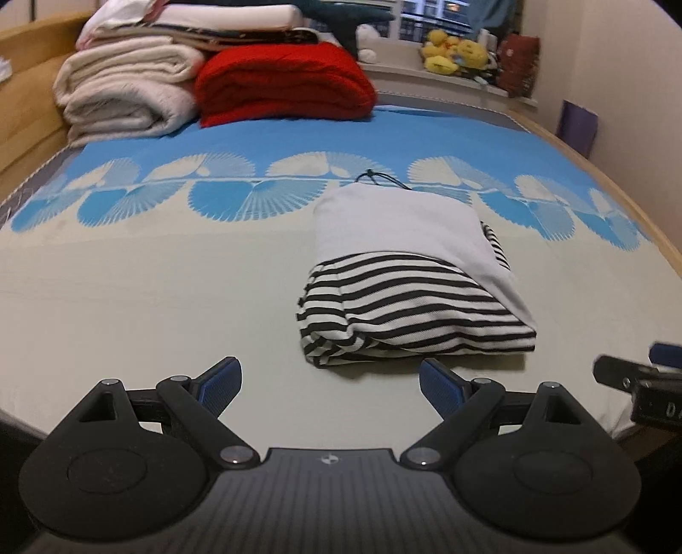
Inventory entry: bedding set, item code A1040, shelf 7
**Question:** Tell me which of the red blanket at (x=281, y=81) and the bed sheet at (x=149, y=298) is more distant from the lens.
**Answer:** the red blanket

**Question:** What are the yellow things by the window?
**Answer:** Plush toys

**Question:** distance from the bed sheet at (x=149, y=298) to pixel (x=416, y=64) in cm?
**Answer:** 162.6 cm

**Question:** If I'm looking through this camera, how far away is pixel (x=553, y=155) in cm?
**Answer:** 92.1 cm

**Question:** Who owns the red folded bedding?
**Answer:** The photo doesn't show who owns it.

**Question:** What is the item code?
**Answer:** A1040

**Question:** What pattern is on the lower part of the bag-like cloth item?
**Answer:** It has black and white stripes.

